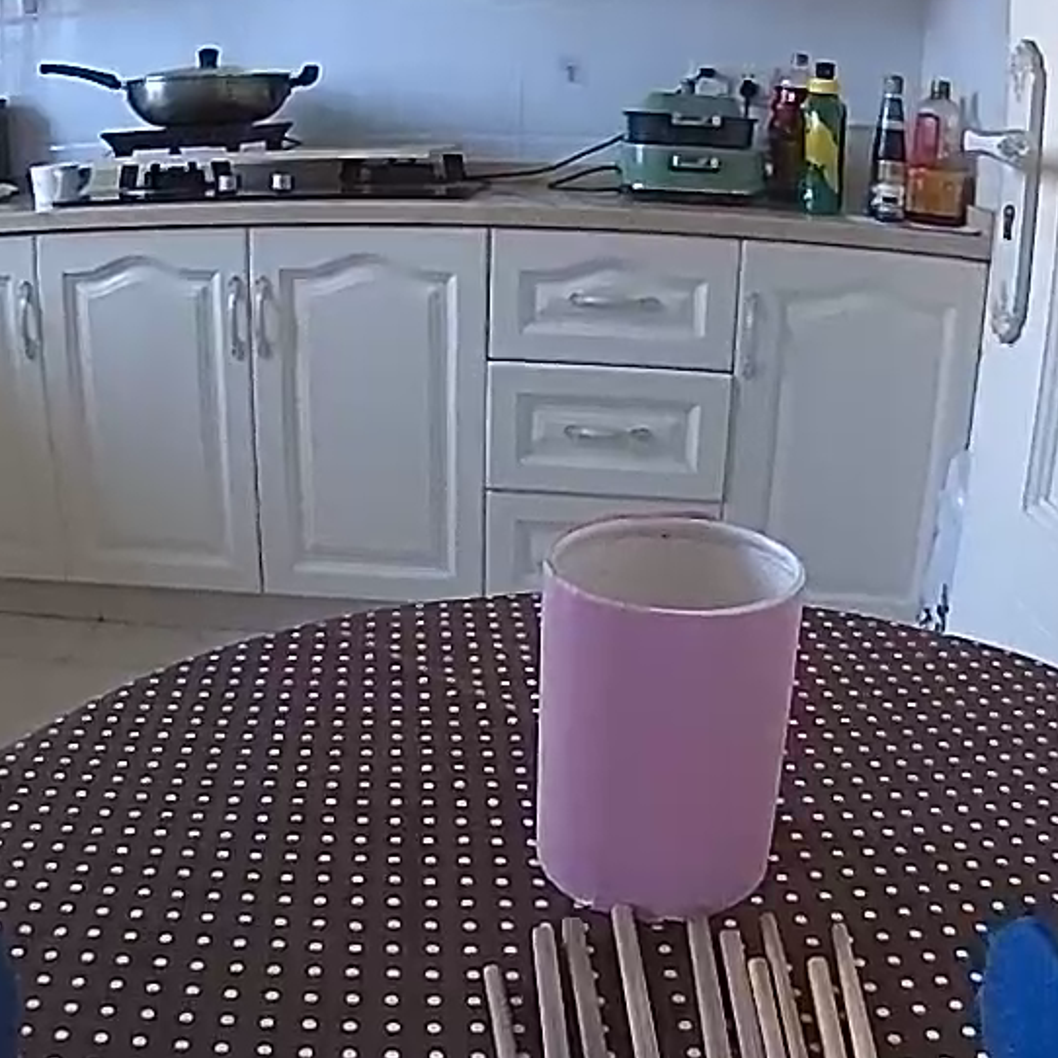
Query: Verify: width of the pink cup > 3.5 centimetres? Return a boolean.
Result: True
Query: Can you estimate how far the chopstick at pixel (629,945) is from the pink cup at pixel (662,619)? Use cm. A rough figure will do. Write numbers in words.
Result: Ten centimetres
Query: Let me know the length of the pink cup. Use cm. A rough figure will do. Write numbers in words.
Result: Thirteen centimetres
